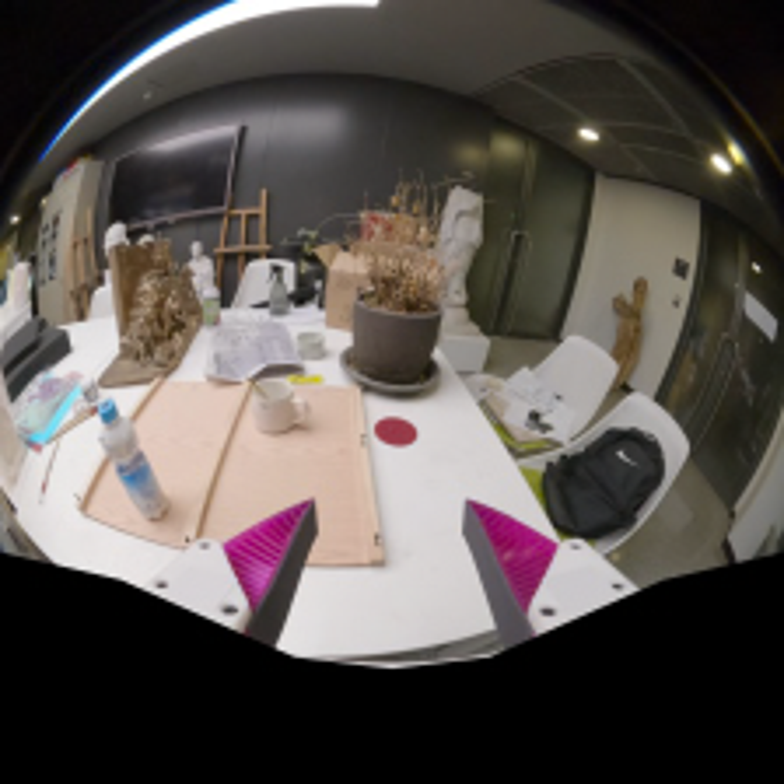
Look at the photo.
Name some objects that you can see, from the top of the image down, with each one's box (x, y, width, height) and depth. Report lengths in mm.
1. potted dried plant: [350, 182, 94, 203], 667 mm
2. white statue: [438, 186, 45, 150], 2139 mm
3. wooden easel: [214, 189, 59, 98], 2149 mm
4. white statue: [189, 242, 25, 56], 1983 mm
5. cardboard box: [326, 252, 45, 80], 971 mm
6. white chair: [231, 259, 67, 49], 1859 mm
7. brown sculpture: [612, 276, 36, 112], 2484 mm
8. white chair: [532, 336, 88, 98], 1267 mm
9. white mug: [252, 378, 60, 56], 543 mm
10. wooden board: [80, 382, 305, 185], 454 mm
11. red round coaster: [374, 416, 42, 32], 639 mm
12. black backpack: [542, 427, 123, 112], 761 mm

